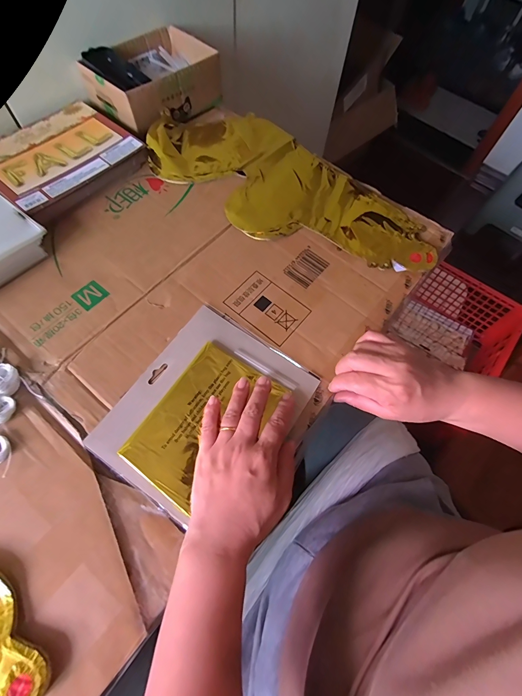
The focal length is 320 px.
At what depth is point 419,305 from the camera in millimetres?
893

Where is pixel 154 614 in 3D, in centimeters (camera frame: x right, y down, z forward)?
(-8.9, 22.4, 27.0)

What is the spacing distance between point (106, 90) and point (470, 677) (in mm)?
722

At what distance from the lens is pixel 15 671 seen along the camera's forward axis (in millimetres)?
240

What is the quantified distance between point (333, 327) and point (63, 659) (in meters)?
0.388

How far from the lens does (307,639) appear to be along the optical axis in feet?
1.019

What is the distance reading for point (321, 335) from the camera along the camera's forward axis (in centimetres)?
38.7

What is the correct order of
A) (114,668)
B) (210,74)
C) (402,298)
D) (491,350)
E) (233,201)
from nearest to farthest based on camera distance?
1. (114,668)
2. (402,298)
3. (233,201)
4. (210,74)
5. (491,350)

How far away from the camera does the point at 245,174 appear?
0.488 m

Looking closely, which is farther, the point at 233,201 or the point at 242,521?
the point at 233,201

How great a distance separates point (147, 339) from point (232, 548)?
23.0 centimetres

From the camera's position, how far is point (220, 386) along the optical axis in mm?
351

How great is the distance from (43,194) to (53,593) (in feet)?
1.483

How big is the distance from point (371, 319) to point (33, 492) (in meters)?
0.403

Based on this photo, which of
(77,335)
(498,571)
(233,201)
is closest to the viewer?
(498,571)

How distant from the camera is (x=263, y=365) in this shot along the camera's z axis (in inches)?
14.37

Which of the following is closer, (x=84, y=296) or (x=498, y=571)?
(x=498, y=571)

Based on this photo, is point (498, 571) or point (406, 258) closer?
point (498, 571)

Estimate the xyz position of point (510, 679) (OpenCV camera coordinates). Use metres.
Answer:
(0.118, 0.157, 0.152)

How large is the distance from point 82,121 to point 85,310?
33.5 centimetres

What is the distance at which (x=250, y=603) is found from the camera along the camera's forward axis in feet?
1.330

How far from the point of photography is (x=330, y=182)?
1.603 ft

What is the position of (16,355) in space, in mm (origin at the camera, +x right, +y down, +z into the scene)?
(-270, 8, 355)
